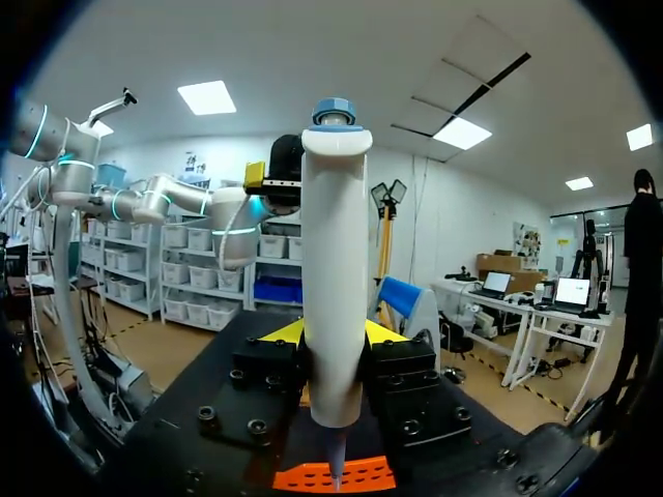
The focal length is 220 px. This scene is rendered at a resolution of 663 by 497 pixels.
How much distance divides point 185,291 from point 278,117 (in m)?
2.50

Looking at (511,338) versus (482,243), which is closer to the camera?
(511,338)

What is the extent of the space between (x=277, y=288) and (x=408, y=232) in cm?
186.9

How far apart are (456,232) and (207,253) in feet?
11.14

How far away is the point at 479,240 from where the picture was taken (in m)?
3.11

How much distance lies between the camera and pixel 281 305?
242.1 cm

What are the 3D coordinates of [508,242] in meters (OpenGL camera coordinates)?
(3.286, -0.014, -3.230)

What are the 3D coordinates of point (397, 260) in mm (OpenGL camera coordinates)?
(818, -245, -2843)

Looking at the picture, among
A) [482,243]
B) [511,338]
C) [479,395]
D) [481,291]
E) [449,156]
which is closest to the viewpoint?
[479,395]

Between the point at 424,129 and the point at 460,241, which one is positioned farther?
the point at 460,241

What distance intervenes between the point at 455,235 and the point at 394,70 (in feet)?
8.24

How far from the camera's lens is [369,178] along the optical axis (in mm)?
2869

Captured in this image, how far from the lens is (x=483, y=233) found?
312.9 centimetres

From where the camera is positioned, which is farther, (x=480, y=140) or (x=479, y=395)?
(x=480, y=140)

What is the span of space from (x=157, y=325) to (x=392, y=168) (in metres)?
3.73

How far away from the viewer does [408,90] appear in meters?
1.65

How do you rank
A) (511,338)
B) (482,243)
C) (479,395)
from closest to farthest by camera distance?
(479,395)
(511,338)
(482,243)

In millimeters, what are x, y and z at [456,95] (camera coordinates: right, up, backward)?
(1164, 1417, -1526)

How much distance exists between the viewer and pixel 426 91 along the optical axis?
1601mm

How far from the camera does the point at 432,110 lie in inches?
73.72

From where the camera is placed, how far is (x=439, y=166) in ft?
10.04

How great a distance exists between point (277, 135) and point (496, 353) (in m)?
4.04

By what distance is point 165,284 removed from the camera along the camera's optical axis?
6.366 feet
